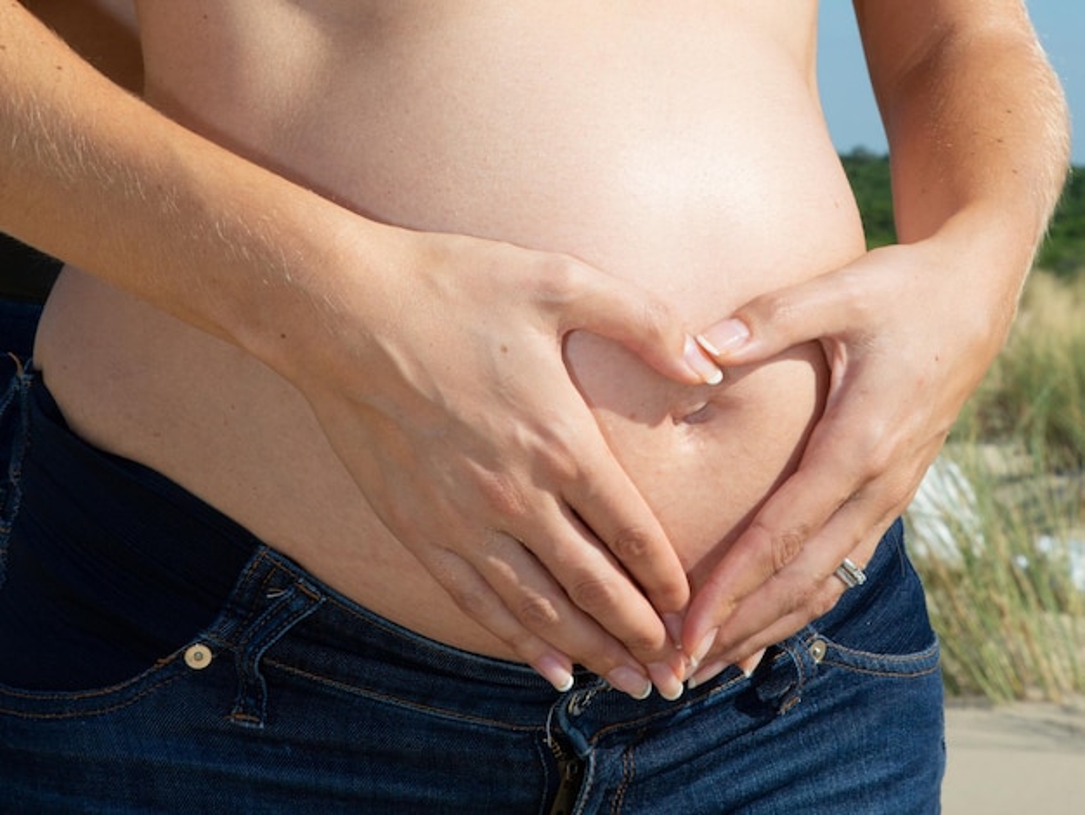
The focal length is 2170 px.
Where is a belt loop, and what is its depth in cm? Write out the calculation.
Location: (262, 640)
Edge pixels: (234, 722), (297, 580)
Apparent size = √((297 - 234)² + (722 - 580)²) = 155 px
Real size ≈ 5.2 cm
Distance = focal length · real size / apparent size = 2170 · 5.2 / 155 = 72.8 cm
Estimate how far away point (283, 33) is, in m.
0.735
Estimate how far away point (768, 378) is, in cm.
71.9
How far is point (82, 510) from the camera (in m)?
0.749
